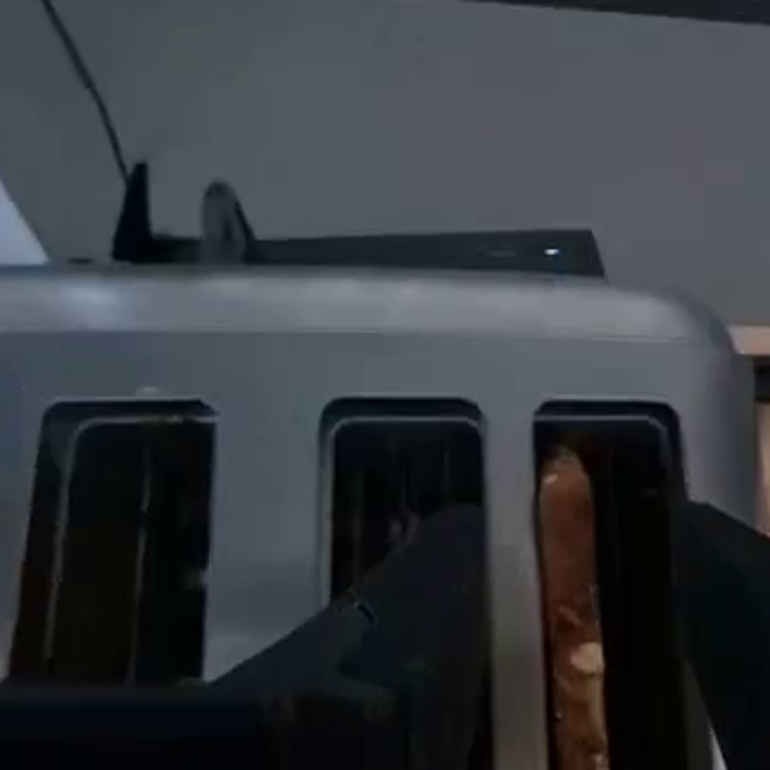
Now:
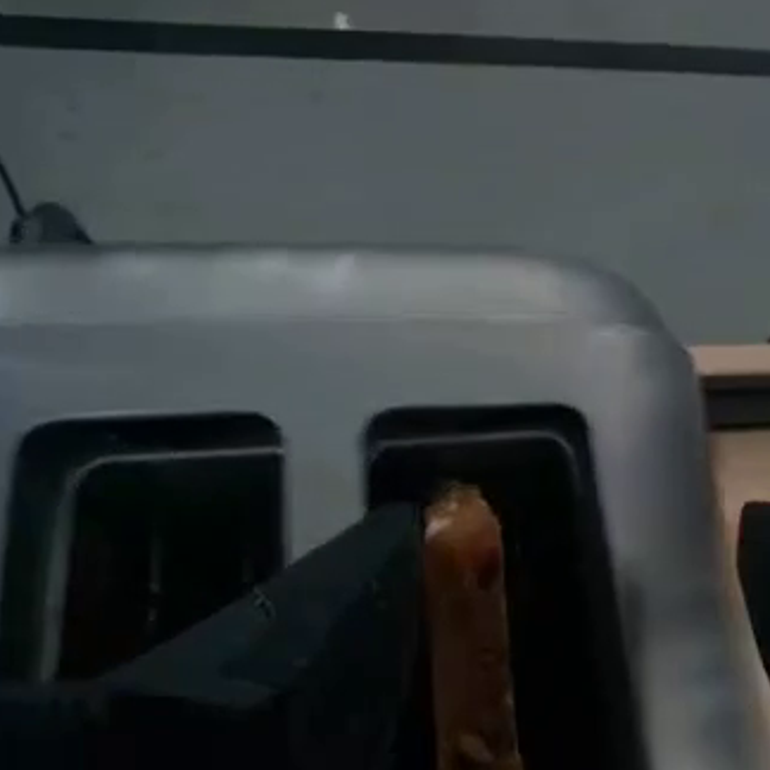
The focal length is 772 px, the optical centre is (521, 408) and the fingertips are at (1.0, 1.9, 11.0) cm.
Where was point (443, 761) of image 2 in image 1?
[552, 621]
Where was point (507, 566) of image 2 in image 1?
[596, 507]
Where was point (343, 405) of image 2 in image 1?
[521, 395]
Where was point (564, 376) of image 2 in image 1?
[662, 383]
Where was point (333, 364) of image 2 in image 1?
[513, 367]
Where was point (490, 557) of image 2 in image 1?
[583, 502]
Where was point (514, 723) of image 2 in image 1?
[596, 604]
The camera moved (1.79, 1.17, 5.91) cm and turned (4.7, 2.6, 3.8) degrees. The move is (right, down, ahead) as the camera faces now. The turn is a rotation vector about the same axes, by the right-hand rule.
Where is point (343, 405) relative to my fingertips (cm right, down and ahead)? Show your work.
Same point in image 1: (521, 395)
Lens distortion: small
With the camera's turn undone = (521, 395) rotated by (-4.7, -2.6, -3.8) degrees = (487, 460)
Disparity in x = 487 - 343 = 144 px
Pixels from centre = 487 - 521 = -34 px
Depth = (focal length * move right - pixels from centre * move ahead) / disparity = (772 * 1.79 - (-34) * 5.91) / 144 = (1381.88 - (-200.94)) / 144 = 1582.82 / 144 = 11.0 cm
Right of the camera = (x - centre x) * depth / focal length = (343 - 521) * 11.0 / 772 = -2.5 cm
Down from the camera = (y - centre y) * depth / focal length = (405 - 408) * 11.0 / 772 = 0.0 cm
From the fingertips = (right, down, depth) - fingertips = (-2.5, 0.0, 11.0) - (1.0, 1.9, 11.0) = (-3.5, -1.9, 0.0) cm
Between the fingers? no
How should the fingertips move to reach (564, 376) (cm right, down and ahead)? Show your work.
Same point in image 1: (662, 383)
Lens distortion: small
With the camera's turn undone = (662, 383) rotated by (-4.7, -2.6, -3.8) degrees = (626, 438)
Disparity in x = 626 - 564 = 62 px
Pixels from centre = 626 - 521 = 105 px
Depth = (focal length * move right - pixels from centre * move ahead) / disparity = (772 * 1.79 - 105 * 5.91) / 62 = (1381.88 - 620.55) / 62 = 761.33 / 62 = 12.3 cm
Right of the camera = (x - centre x) * depth / focal length = (564 - 521) * 12.3 / 772 = 0.7 cm
Down from the camera = (y - centre y) * depth / focal length = (376 - 408) * 12.3 / 772 = -0.5 cm
From the fingertips = (right, down, depth) - fingertips = (0.7, -0.5, 12.3) - (1.0, 1.9, 11.0) = (-0.3, -2.4, 1.3) cm
Between the fingers? no
